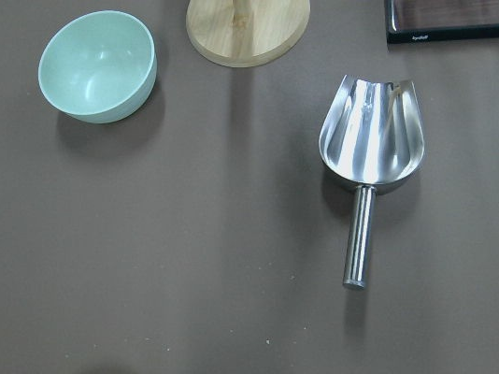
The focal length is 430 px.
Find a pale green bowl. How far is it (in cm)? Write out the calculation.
Position in the image: (98, 64)
Edge pixels: (39, 66), (156, 66)
Apparent size = 156 - 39 = 117 px
Actual size: about 13.6 cm
Depth = focal length * actual size / apparent size = 430 * 13.6 / 117 = 50.0 cm
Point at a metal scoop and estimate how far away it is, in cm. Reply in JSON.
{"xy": [372, 135], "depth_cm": 42.7}
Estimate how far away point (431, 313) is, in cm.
39.0
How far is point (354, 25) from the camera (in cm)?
49.6
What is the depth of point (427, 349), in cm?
38.2
